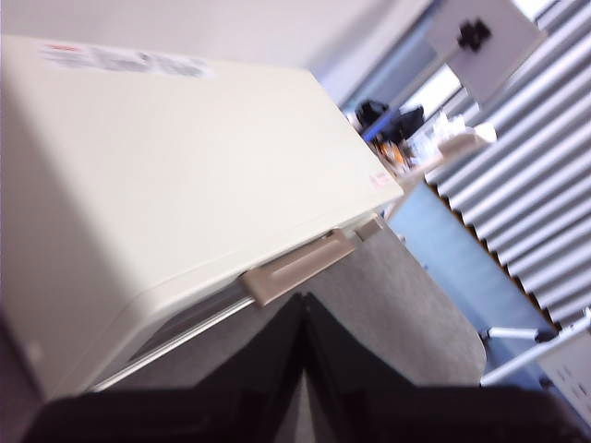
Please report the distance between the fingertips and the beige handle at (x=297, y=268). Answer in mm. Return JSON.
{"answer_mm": 203}
